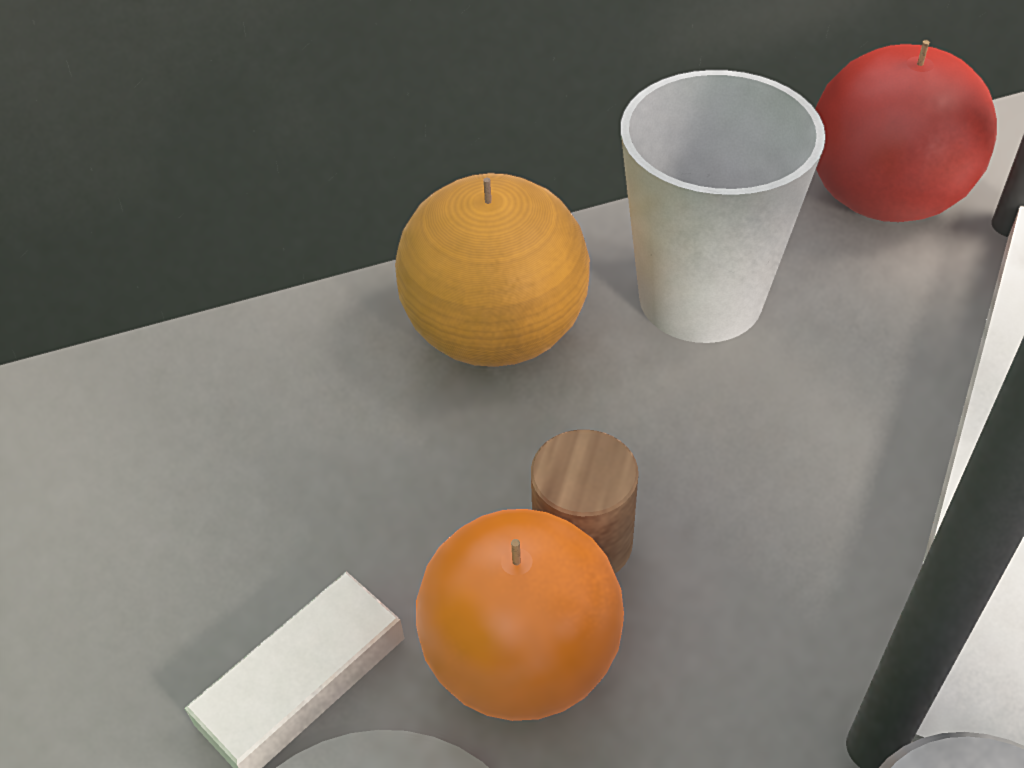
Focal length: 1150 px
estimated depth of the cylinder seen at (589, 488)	37.1 centimeters
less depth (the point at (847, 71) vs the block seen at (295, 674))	the block seen at (295, 674)
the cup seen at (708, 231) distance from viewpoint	41.2 centimeters
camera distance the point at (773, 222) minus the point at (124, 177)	-32.0 centimeters
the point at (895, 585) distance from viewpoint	39.2 centimeters
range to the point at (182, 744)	36.4 centimeters
